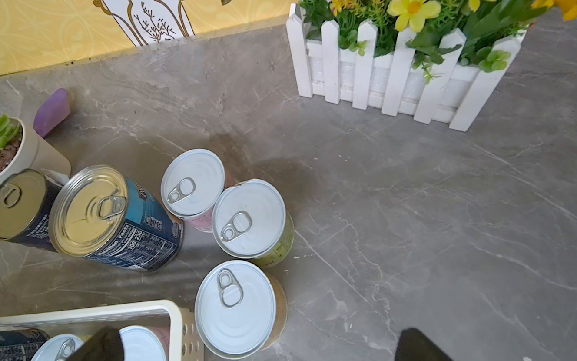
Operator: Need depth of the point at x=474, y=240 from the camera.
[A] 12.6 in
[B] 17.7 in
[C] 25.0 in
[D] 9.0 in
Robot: A
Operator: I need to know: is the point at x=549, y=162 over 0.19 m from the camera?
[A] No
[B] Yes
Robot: B
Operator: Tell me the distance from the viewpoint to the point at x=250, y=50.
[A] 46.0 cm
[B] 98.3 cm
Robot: A
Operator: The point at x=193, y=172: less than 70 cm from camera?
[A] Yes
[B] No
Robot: A
